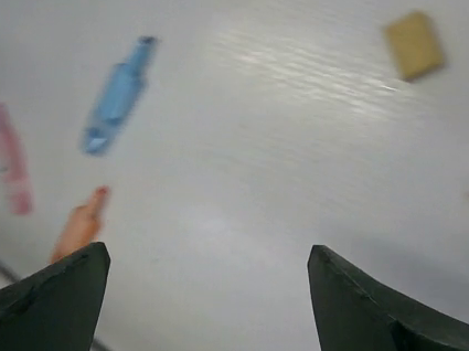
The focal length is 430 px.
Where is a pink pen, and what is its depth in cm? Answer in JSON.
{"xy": [8, 151], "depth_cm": 43.5}
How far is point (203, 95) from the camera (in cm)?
32.4
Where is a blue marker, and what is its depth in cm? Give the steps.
Location: (114, 107)
Edges: (90, 152), (150, 36)
Apparent size = sqrt((150 - 90)**2 + (152 - 36)**2) = 131 px
Physical size ~ 11.0 cm
Depth = focal length * physical size / apparent size = 430 * 11.0 / 131 = 36.1 cm
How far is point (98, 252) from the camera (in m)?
0.141
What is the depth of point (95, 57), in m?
0.374
